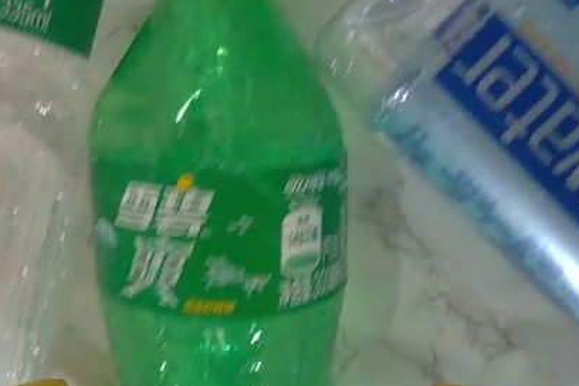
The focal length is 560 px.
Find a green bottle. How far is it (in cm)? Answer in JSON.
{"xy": [219, 156], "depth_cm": 10.8}
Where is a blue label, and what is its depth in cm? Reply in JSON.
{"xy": [495, 74], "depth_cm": 10.2}
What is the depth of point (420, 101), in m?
0.11
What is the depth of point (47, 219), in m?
0.13
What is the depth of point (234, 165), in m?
0.11
